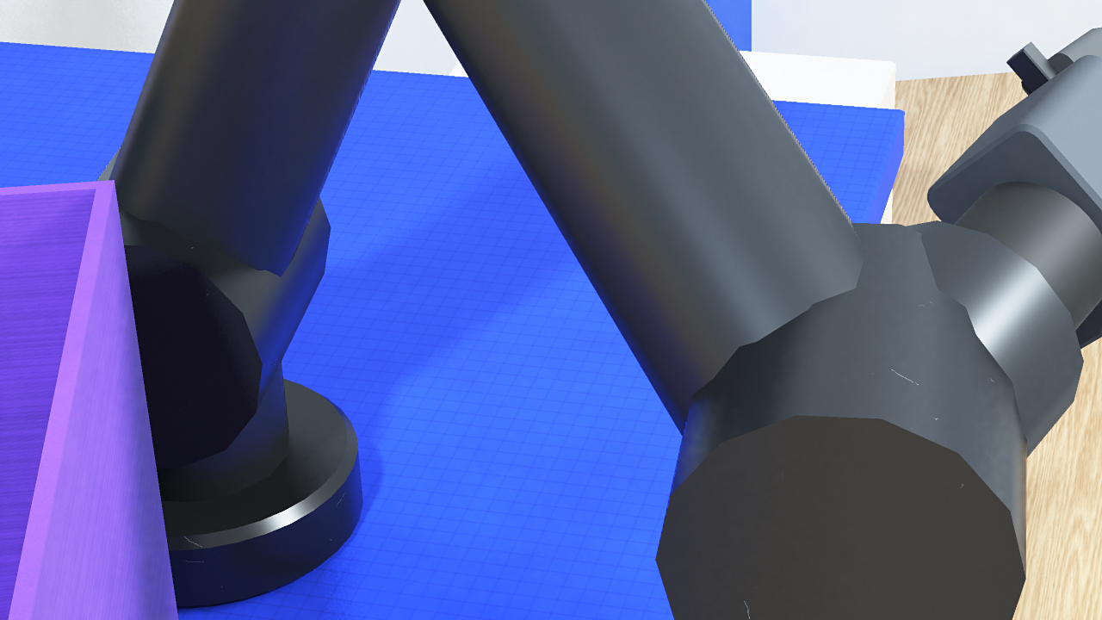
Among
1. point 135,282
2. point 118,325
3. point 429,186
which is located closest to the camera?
point 118,325

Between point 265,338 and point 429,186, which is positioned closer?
point 265,338

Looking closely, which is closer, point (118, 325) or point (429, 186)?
point (118, 325)

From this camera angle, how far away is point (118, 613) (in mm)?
791

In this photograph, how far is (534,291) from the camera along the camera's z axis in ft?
4.00

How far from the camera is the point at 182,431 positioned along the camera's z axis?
975 millimetres

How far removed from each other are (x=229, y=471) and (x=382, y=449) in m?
0.11

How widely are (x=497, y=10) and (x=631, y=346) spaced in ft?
0.37

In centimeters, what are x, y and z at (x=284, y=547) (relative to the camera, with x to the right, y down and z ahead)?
(-10.6, 9.4, 100.6)

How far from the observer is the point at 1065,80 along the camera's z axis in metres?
0.81

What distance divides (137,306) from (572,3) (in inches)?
10.02

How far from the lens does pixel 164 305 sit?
0.95m

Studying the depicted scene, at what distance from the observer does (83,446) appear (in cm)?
74.6

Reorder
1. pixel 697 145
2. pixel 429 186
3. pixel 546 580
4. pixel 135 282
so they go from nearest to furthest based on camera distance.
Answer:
pixel 697 145 < pixel 135 282 < pixel 546 580 < pixel 429 186

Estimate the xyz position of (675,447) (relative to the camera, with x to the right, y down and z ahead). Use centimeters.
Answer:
(5.4, 5.9, 109.5)

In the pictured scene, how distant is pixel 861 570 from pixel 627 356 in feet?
1.56

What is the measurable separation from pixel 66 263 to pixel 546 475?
0.29m

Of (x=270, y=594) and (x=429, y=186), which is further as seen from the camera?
(x=429, y=186)

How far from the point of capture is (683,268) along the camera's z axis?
73.7 cm

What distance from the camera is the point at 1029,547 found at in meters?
2.55

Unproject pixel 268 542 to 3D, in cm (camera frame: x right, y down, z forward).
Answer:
(-11.2, 9.2, 100.0)

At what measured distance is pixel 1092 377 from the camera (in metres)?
2.82

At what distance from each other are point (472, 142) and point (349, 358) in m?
0.23
